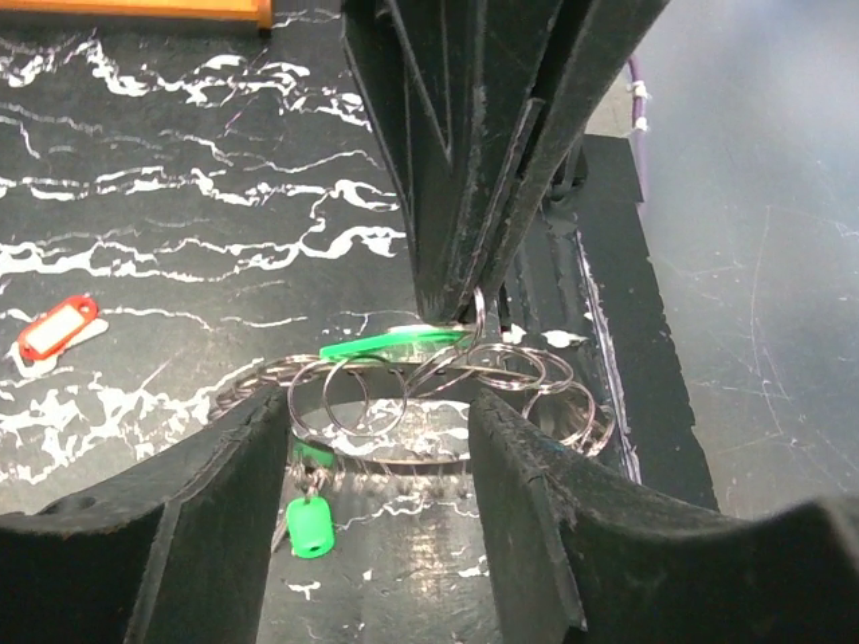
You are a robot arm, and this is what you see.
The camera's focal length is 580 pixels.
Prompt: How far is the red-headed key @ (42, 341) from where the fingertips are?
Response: Something like 27.4 centimeters.

